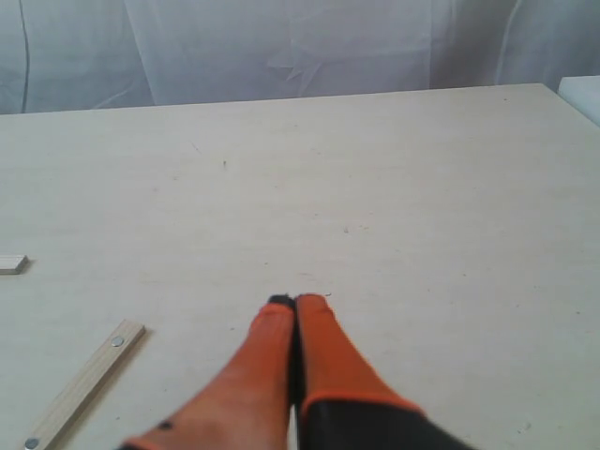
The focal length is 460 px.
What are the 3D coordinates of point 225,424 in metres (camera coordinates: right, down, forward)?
(-0.010, 0.030, 0.064)

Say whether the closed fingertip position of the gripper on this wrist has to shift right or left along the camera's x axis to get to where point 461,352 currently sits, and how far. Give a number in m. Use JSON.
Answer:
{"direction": "right", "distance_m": 0.109}

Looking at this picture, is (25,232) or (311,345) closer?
(311,345)

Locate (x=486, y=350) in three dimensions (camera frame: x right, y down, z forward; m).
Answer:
(0.125, 0.097, 0.310)

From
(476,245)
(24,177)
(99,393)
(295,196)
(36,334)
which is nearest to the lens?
(99,393)

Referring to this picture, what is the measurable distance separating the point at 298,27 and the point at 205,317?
50.6 cm

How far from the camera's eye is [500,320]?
1.081 ft

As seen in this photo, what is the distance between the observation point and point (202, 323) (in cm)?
34.2

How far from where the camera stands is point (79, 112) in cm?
67.2

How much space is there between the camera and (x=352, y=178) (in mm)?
489

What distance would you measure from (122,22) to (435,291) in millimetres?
621

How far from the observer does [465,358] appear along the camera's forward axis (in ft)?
1.00

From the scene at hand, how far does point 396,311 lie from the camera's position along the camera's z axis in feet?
1.12

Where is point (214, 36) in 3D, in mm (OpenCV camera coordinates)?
(-130, -260, 716)

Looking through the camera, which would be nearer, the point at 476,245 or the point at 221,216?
the point at 476,245

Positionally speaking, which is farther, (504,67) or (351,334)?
(504,67)

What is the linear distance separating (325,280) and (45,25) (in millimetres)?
639

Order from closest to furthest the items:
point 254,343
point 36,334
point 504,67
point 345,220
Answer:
point 254,343 < point 36,334 < point 345,220 < point 504,67

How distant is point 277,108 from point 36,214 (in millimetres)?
327

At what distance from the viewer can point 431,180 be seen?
0.48 metres

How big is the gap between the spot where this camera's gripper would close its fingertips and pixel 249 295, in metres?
0.25

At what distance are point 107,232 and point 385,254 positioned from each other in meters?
0.26

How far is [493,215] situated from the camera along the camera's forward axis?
16.74 inches

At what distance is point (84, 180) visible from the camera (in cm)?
51.8

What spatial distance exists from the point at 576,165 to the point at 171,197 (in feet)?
1.38

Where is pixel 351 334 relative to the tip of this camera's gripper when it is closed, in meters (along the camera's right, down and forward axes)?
(0.037, 0.059, 0.206)

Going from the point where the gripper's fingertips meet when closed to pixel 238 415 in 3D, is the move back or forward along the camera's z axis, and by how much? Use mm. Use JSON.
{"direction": "back", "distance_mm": 54}
